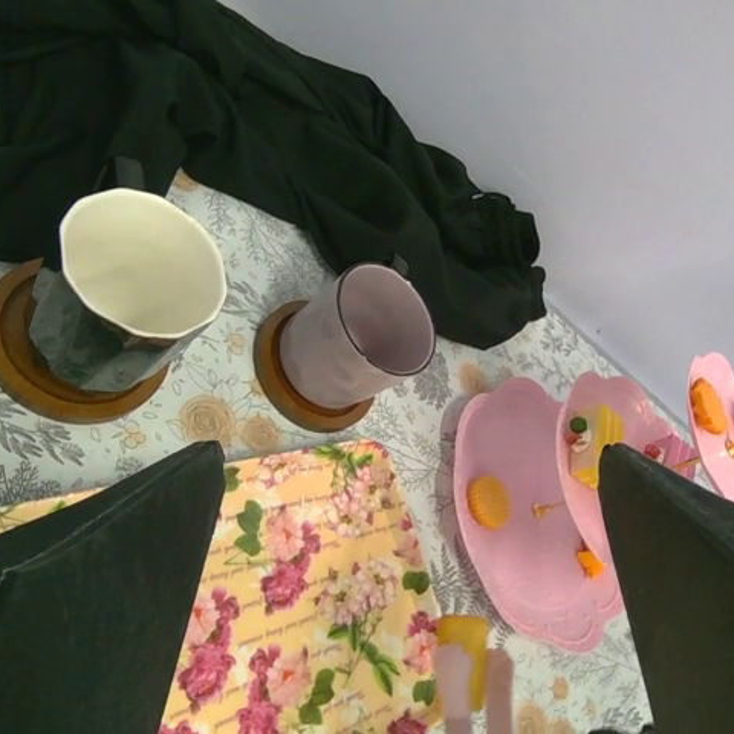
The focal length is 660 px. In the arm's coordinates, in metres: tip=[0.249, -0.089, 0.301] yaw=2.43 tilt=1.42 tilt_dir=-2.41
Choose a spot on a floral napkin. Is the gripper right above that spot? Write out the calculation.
Floral napkin: at (312, 618)
Going straight down, the gripper lands at: (63, 612)
Error right in the picture ~ 0.154 m
Error up in the picture ~ 0.013 m
Picture right, in the arm's axes = (cos(yaw), sin(yaw)) = (cos(2.43), sin(2.43)) = (-0.757, 0.653)
Picture up, in the arm's axes = (-sin(yaw), cos(yaw)) = (-0.653, -0.757)
Move = error right * picture right + error up * picture up = 0.154 * (-0.757, 0.653) + 0.013 * (-0.653, -0.757) = (-0.125, 0.091) m
New position = tip + move = (0.249, -0.089) + (-0.125, 0.091) = (0.124, 0.002) m
Distance to move = sqrt((-0.125)**2 + 0.091**2) = 0.155 m
Lined up (within 0.02 m)? 0.155 >= 0.02, so no
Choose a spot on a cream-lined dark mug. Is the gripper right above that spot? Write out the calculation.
Cream-lined dark mug: at (129, 294)
Going straight down, the gripper lands at: (63, 612)
Error right in the picture ~ -0.017 m, ignoring height (the point only appears right of the landing spot because of the viewpoint)
Error up in the picture ~ 0.178 m
Picture right, in the arm's axes = (cos(yaw), sin(yaw)) = (cos(2.43), sin(2.43)) = (-0.757, 0.653)
Picture up, in the arm's axes = (-sin(yaw), cos(yaw)) = (-0.653, -0.757)
Move = error right * picture right + error up * picture up = -0.017 * (-0.757, 0.653) + 0.178 * (-0.653, -0.757) = (-0.103, -0.146) m
New position = tip + move = (0.249, -0.089) + (-0.103, -0.146) = (0.146, -0.235) m
Distance to move = sqrt((-0.103)**2 + (-0.146)**2) = 0.179 m
Lined up (within 0.02 m)? 0.179 >= 0.02, so no
